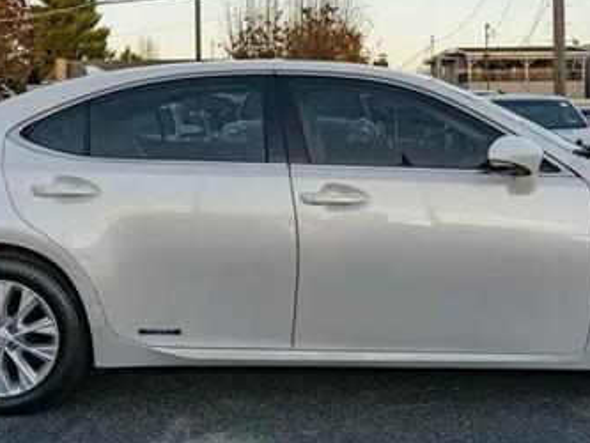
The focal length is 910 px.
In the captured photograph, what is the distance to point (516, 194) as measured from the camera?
3.82 metres

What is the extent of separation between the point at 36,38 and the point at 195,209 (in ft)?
144

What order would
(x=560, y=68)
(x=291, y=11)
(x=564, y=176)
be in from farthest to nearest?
(x=291, y=11)
(x=560, y=68)
(x=564, y=176)

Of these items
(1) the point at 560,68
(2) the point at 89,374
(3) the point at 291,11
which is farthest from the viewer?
(3) the point at 291,11

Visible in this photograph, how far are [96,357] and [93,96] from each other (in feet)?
3.79

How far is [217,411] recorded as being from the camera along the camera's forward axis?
4.12 meters

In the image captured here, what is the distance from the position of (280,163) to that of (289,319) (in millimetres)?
673

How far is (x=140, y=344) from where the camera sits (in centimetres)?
401

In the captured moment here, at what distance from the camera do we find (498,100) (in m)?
12.3

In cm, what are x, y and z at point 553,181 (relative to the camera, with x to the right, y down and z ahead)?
(111, -17, 384)

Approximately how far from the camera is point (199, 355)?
13.1 feet

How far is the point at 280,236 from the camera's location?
3.86m

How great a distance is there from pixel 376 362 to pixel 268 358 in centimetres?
47

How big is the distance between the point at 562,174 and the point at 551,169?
0.05 m

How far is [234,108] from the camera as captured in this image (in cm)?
404

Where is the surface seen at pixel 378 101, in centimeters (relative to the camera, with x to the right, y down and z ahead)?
(37, -53, 401)

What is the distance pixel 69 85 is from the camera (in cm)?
418

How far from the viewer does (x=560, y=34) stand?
19.8 metres

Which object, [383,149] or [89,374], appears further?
[89,374]

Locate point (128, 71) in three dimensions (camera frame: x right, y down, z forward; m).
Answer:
(-0.77, -0.70, 4.25)

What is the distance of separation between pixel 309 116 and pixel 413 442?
1463 mm

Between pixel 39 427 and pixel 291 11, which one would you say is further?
pixel 291 11

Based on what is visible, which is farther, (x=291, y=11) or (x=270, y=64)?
(x=291, y=11)
